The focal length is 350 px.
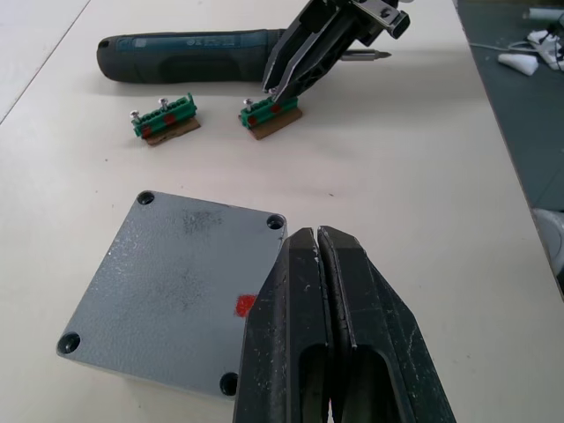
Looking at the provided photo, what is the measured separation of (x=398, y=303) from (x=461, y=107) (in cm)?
26.0

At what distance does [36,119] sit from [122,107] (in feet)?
0.226

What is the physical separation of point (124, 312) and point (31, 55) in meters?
0.327

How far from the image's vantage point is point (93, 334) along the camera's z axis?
0.396ft

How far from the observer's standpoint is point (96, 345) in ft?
0.389

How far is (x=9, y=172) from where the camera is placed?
0.244 m

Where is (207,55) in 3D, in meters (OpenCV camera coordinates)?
(-0.056, -0.117, 0.258)

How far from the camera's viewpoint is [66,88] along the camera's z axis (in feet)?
0.969

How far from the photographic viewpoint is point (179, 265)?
136 mm

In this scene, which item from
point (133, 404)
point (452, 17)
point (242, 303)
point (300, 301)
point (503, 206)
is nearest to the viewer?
point (300, 301)

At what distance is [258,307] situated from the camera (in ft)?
0.218

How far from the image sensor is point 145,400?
158 millimetres

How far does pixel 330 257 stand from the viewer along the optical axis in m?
0.076

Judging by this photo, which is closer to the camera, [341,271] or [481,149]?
[341,271]

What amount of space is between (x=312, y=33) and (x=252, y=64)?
5.5cm

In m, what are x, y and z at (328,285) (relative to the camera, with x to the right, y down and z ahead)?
(0.009, 0.015, 0.072)

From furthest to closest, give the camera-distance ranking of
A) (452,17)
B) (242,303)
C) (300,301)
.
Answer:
(452,17) → (242,303) → (300,301)

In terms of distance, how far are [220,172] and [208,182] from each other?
0.46 inches

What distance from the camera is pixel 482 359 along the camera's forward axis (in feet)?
0.546

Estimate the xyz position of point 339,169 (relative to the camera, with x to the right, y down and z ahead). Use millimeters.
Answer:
(39, -28, 237)

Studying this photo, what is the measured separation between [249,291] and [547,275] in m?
0.174

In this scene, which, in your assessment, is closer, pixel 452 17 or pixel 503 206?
pixel 503 206
